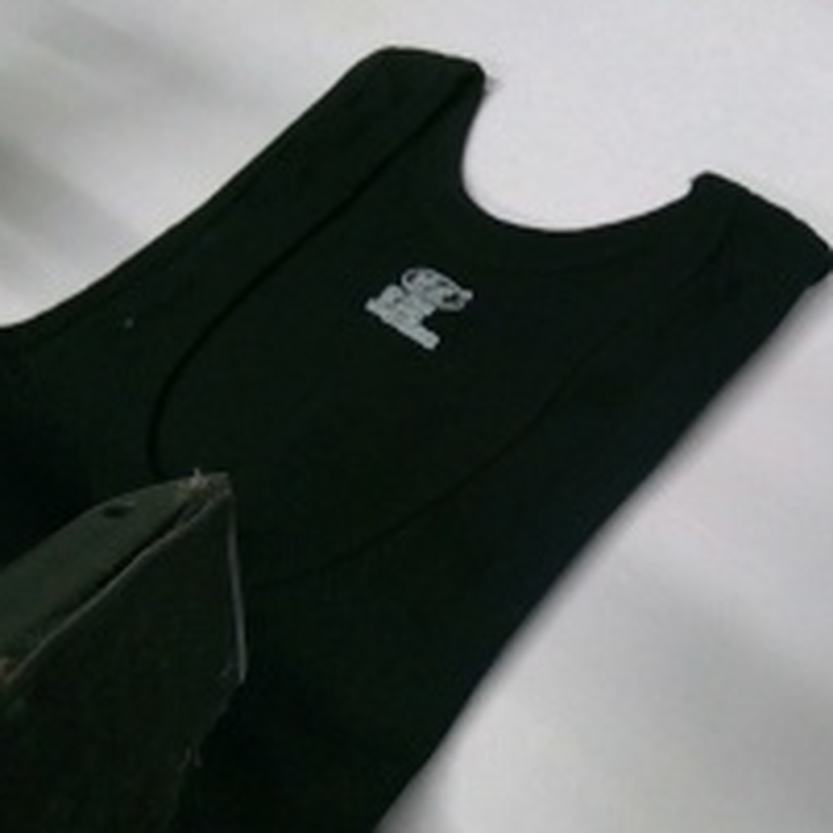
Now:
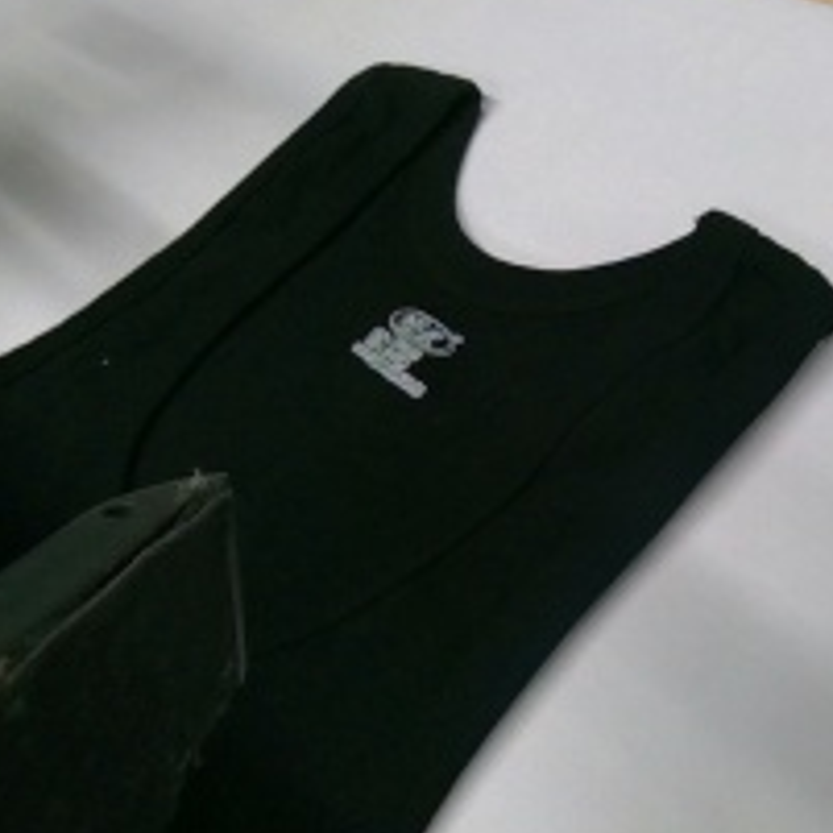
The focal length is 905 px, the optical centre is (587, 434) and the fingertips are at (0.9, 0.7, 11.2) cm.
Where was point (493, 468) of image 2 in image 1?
[504, 408]
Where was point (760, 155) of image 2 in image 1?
[750, 124]
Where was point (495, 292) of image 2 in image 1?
[502, 251]
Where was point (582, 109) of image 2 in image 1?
[581, 86]
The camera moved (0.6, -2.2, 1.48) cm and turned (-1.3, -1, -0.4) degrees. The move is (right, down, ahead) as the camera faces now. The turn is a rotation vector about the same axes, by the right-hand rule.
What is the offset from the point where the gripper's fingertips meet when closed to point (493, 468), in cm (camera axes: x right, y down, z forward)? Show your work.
Same point in image 1: (504, 408)
Lens distortion: small
With the camera's turn undone = (504, 408) rotated by (1.3, 1, 0.4) degrees = (520, 387)
Disparity in y = 387 - 468 = -81 px
Pixels from centre = 387 - 434 = -47 px
Depth = (focal length · move down - pixels from centre · move ahead) / disparity = (905 · (-2.2) - (-47) · 1.48) / (-81) = (-1991 - (-69.56)) / (-81) = -1921.44 / (-81) = 23.7 cm
Right of the camera = (x - centre x) · depth / focal length = (493 - 587) · 23.7 / 905 = -2.5 cm
Down from the camera = (y - centre y) · depth / focal length = (468 - 434) · 23.7 / 905 = 0.9 cm
Offset = (right, down, depth) - fingertips = (-2.5, 0.9, 23.7) - (0.9, 0.7, 11.2) = (-3.4, 0.2, 12.5) cm
If I closed now, would that point be between the fingertips? no
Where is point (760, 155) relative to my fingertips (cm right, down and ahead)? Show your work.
Same point in image 1: (750, 124)
Lens distortion: small
With the camera's turn undone = (750, 124) rotated by (1.3, 1, 0.4) degrees = (770, 101)
Disparity in y = 101 - 155 = -54 px
Pixels from centre = 101 - 434 = -333 px
Depth = (focal length · move down - pixels from centre · move ahead) / disparity = (905 · (-2.2) - (-333) · 1.48) / (-54) = (-1991 - (-492.84)) / (-54) = -1498.16 / (-54) = 27.7 cm
Right of the camera = (x - centre x) · depth / focal length = (760 - 587) · 27.7 / 905 = 5.3 cm
Down from the camera = (y - centre y) · depth / focal length = (155 - 434) · 27.7 / 905 = -8.5 cm
Offset = (right, down, depth) - fingertips = (5.3, -8.5, 27.7) - (0.9, 0.7, 11.2) = (4.4, -9.2, 16.5) cm
If I closed now, would that point be between the fingertips? no
